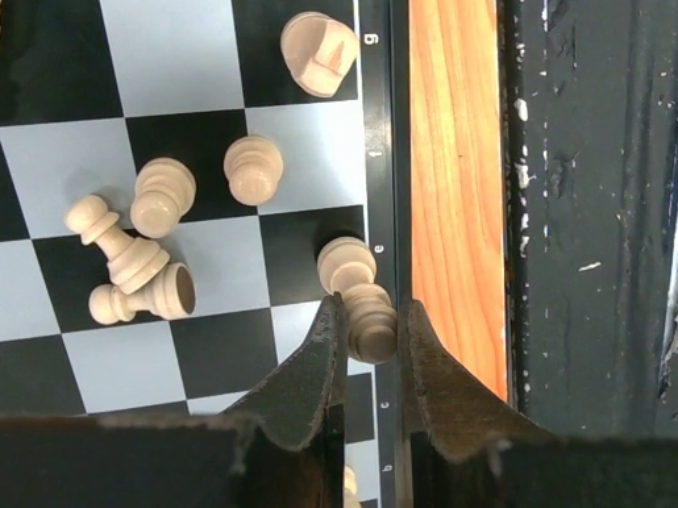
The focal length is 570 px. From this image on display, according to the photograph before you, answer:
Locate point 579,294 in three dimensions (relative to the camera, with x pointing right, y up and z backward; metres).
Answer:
(0.096, -0.016, -0.221)

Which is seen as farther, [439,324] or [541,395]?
[541,395]

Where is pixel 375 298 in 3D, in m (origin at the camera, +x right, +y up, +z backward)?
(0.009, -0.011, -0.139)

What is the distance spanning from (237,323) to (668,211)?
0.542ft

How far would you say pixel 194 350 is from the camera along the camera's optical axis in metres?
0.188

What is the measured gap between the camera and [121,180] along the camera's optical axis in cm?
16.2

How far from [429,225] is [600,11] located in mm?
89

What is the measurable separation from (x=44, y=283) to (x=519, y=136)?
0.513 feet

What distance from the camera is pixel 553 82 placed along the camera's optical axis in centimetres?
18.4

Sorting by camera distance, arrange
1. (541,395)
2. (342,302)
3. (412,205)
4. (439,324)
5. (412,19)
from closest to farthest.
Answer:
1. (342,302)
2. (412,19)
3. (412,205)
4. (439,324)
5. (541,395)

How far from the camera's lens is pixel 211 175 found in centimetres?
16.4

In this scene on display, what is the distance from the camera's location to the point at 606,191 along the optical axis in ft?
0.667

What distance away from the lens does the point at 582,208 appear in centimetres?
20.5

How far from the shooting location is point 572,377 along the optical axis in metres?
0.239

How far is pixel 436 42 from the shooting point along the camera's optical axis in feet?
0.567

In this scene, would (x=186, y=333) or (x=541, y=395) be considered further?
(x=541, y=395)

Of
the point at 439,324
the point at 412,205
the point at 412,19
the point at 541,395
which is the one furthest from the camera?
the point at 541,395

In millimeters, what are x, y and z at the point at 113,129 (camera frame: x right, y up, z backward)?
(-60, 33, -156)

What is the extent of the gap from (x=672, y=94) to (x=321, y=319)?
155 mm

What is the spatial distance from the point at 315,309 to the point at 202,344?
38 mm

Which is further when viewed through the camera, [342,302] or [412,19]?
[412,19]

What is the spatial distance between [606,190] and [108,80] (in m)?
0.168

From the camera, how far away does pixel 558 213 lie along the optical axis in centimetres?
20.5
